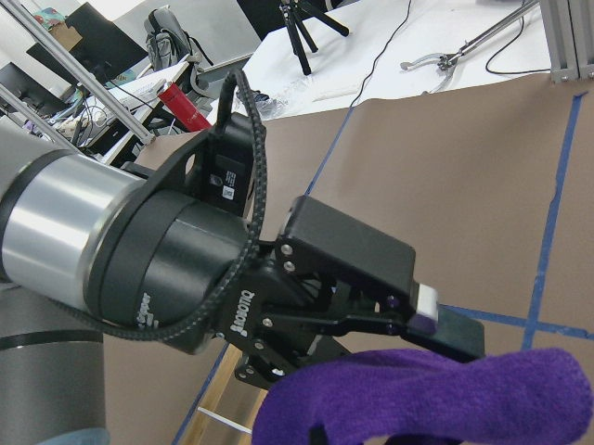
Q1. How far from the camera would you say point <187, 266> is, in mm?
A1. 194 mm

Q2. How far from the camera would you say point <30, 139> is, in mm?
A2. 215 mm

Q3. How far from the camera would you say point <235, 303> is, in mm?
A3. 210 mm

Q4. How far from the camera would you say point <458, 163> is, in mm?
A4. 633 mm

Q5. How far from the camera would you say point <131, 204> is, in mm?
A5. 201 mm

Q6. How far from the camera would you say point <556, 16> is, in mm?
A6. 541 mm

